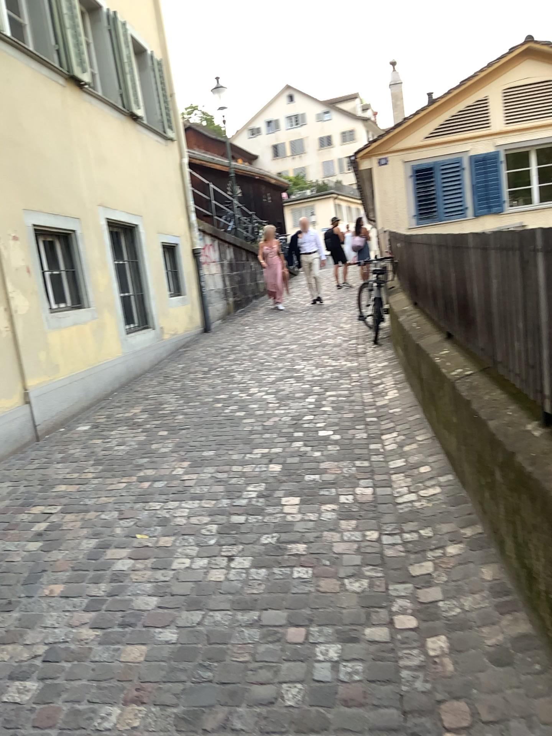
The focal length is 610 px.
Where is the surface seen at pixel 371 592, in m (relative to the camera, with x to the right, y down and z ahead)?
(0.37, 0.90, 2.45)

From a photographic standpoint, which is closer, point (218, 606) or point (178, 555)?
point (218, 606)

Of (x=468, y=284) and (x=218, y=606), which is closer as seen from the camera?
(x=218, y=606)

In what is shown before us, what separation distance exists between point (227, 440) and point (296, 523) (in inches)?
58.2

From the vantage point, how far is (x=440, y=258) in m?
3.63

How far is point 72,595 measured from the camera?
8.68 feet

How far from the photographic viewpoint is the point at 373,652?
2109 mm

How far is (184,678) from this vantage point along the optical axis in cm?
207

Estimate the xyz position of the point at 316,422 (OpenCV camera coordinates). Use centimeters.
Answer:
(30, 43, 466)

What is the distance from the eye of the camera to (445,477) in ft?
10.8

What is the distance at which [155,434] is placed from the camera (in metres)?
4.80

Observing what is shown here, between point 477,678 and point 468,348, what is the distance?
5.46 feet

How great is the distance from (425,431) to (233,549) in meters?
1.73

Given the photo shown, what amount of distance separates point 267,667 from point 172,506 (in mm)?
1475

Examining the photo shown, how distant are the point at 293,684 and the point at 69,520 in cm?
184

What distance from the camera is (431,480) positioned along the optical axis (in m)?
3.31

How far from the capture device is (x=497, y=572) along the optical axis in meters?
2.37

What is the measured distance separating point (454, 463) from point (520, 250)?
4.72 ft

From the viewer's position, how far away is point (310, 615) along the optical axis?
235 centimetres

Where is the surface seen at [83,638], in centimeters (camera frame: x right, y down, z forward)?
(-74, 104, 234)
